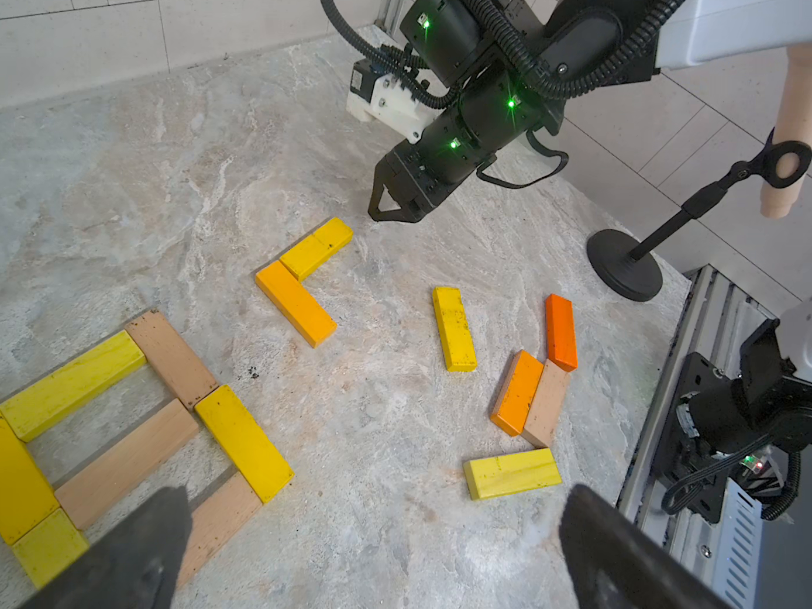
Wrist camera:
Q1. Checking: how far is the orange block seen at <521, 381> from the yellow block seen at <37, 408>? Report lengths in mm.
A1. about 412 mm

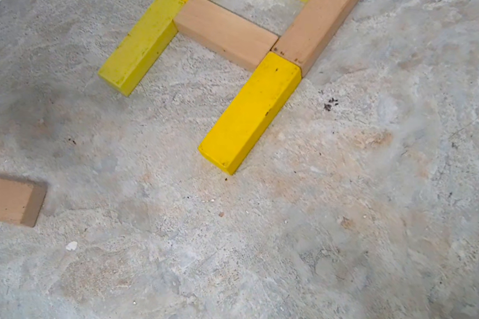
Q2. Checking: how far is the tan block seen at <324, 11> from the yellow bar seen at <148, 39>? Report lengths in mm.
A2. about 147 mm

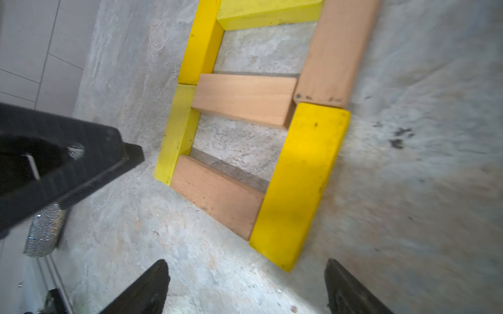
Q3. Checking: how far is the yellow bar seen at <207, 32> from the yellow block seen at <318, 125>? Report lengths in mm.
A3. about 132 mm

